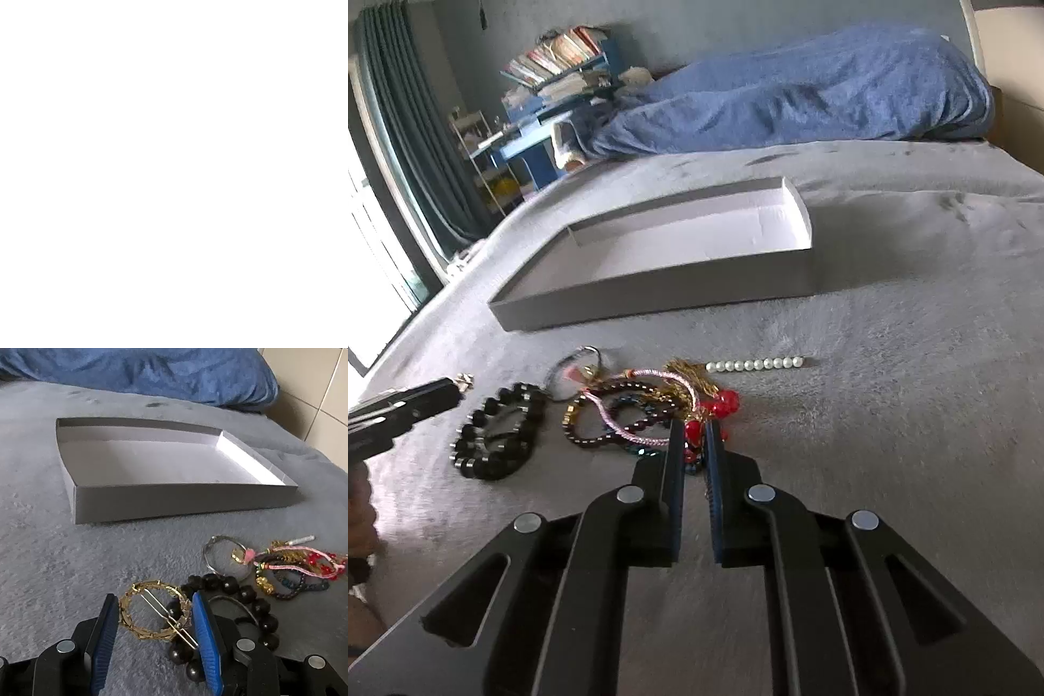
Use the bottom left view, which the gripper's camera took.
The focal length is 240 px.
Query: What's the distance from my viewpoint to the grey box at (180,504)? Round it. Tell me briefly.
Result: Somewhere near 0.22 metres.
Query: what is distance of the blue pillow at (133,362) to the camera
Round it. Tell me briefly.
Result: Maybe 0.78 metres.
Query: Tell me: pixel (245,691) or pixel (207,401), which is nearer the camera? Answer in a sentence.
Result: Pixel (245,691) is in front.
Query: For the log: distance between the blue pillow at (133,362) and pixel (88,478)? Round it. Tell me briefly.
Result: About 0.79 metres apart.
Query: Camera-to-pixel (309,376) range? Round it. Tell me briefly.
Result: Around 1.27 metres.
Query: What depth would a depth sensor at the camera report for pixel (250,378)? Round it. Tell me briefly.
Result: Approximately 0.87 metres.
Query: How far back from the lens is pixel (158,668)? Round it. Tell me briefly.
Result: Roughly 0.12 metres.
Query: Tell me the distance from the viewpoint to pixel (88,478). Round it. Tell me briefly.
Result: 0.24 metres.
